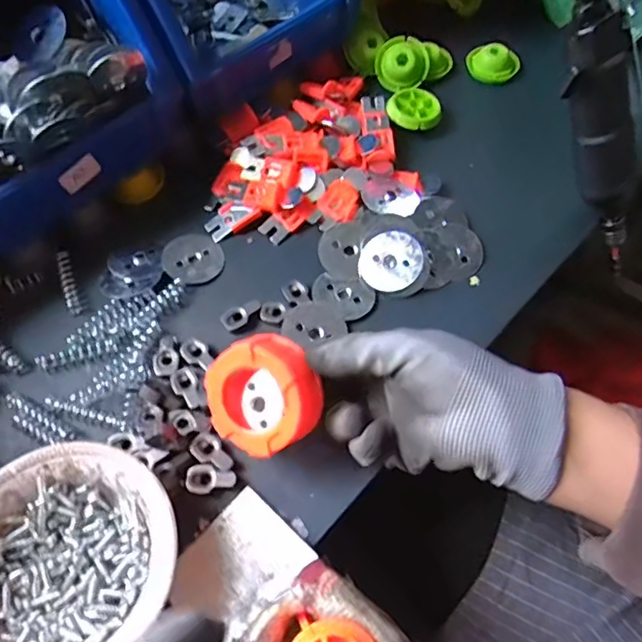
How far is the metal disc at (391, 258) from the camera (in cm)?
41.4
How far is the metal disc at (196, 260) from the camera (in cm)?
42.8
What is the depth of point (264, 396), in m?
0.30
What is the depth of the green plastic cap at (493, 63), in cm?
53.1
